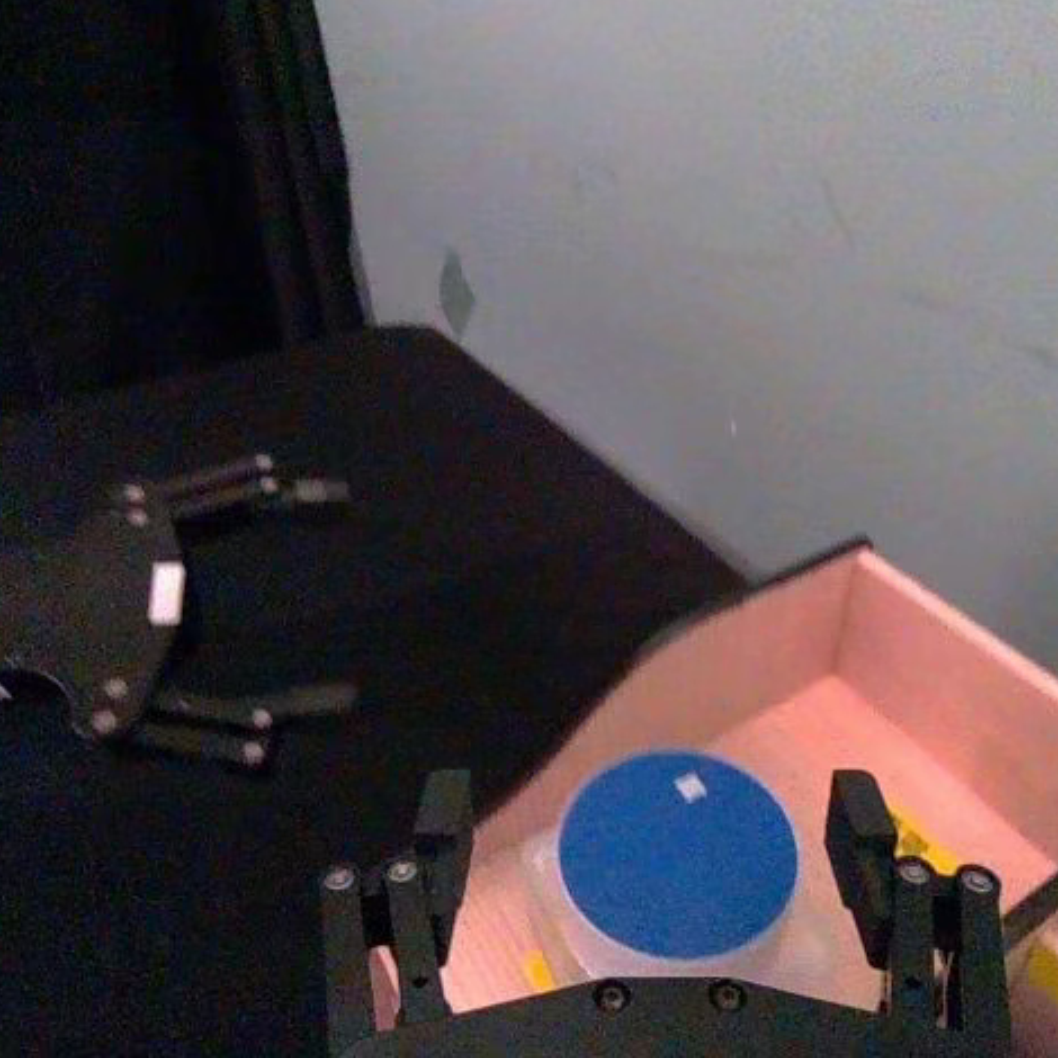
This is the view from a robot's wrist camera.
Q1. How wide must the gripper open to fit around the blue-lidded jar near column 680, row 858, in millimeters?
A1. 52 mm

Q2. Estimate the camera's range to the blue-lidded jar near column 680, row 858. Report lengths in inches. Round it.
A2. 8 in

